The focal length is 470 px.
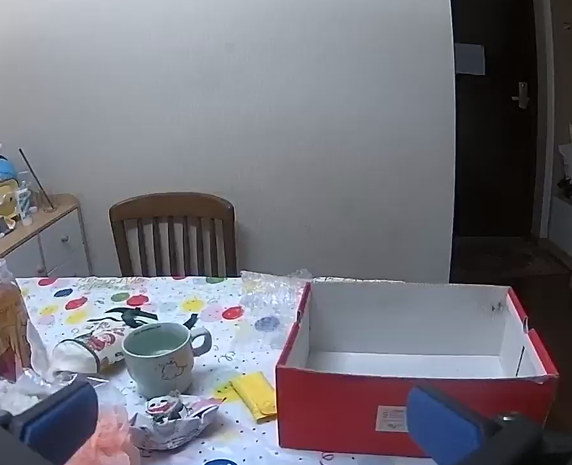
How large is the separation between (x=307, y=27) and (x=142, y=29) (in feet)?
1.731

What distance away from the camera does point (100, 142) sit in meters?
1.520

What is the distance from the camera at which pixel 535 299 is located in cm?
233.9

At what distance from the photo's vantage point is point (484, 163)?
3.042 meters

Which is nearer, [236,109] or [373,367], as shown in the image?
[373,367]

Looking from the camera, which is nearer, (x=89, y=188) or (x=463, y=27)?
(x=89, y=188)

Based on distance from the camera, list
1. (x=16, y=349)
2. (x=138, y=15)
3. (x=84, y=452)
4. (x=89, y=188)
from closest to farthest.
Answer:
1. (x=84, y=452)
2. (x=16, y=349)
3. (x=138, y=15)
4. (x=89, y=188)

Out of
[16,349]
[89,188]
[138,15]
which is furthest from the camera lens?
[89,188]

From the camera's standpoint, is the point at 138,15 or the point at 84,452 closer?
the point at 84,452

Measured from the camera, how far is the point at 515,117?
9.672ft

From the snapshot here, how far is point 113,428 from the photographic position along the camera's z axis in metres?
0.401

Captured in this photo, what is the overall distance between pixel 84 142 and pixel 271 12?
756 mm

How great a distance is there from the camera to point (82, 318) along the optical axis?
79.0cm

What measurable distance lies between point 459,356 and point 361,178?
0.977 m

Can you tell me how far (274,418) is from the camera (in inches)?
20.65

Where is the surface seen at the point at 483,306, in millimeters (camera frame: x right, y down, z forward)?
(265, 94, 598)

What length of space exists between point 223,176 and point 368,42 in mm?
639

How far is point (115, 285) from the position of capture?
0.922 m

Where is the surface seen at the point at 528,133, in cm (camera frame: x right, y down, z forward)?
(168.0, -71.3, 296.6)

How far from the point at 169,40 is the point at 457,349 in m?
1.267

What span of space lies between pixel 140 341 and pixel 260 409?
18.9 centimetres

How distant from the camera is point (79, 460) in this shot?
1.225 ft

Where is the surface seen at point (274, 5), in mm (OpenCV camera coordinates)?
(-26, -712, 1379)
